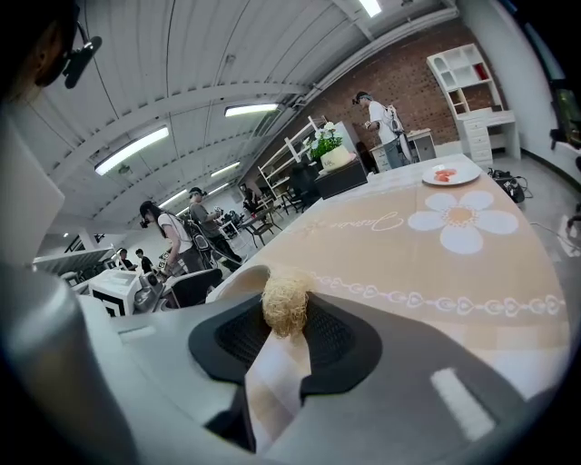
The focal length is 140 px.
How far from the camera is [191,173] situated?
3.58 m

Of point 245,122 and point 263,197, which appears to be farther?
point 263,197

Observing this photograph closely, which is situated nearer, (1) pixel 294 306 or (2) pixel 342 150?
(1) pixel 294 306

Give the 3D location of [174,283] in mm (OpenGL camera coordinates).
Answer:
(-195, -98, -181)

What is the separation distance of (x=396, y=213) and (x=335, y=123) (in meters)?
3.72

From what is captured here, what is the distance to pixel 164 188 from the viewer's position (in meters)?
3.19

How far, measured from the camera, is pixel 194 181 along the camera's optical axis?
391.3 cm

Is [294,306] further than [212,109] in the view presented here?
No

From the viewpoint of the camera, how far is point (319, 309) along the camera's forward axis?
0.266 feet

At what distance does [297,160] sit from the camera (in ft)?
11.53

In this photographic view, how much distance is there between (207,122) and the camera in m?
2.11

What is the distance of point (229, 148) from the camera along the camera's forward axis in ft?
12.16

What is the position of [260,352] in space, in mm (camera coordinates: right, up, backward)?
(-37, -161, -135)

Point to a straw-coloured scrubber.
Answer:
[284, 299]

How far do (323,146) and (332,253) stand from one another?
0.44 m

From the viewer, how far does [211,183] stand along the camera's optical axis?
4198mm

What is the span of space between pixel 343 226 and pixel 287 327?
0.26 m

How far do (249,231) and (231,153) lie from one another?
9.934 feet
